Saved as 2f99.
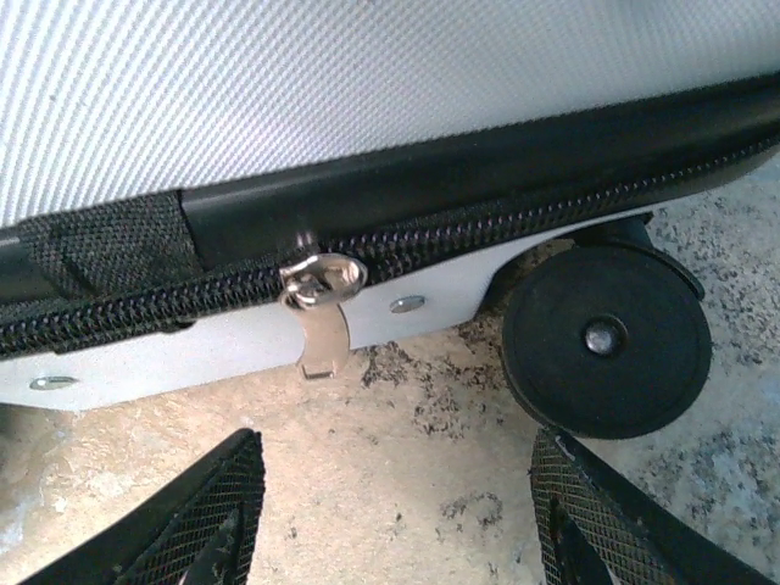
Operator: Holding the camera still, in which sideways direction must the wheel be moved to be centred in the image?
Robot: Left.
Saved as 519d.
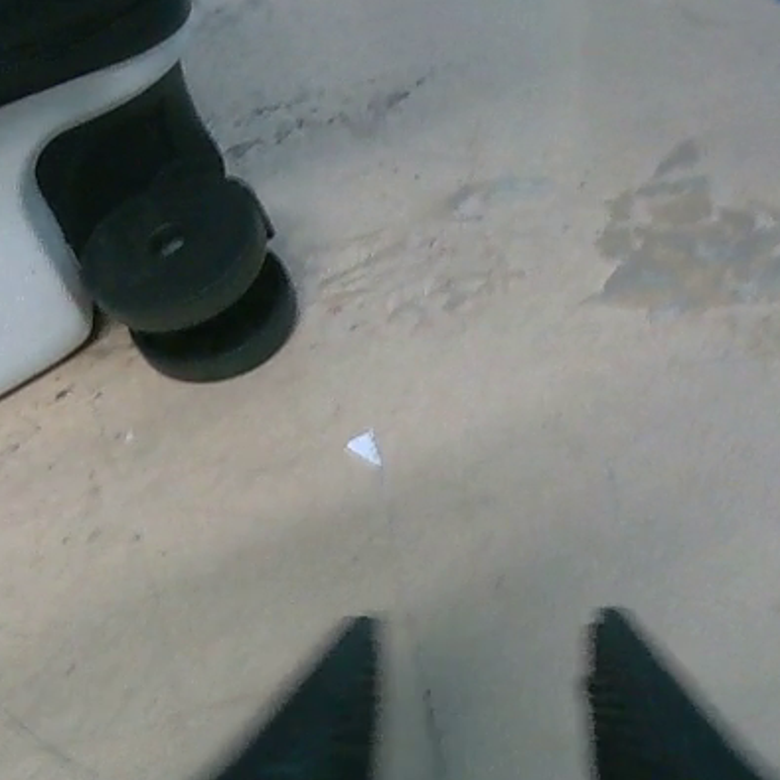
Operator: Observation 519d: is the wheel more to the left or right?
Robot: Left.
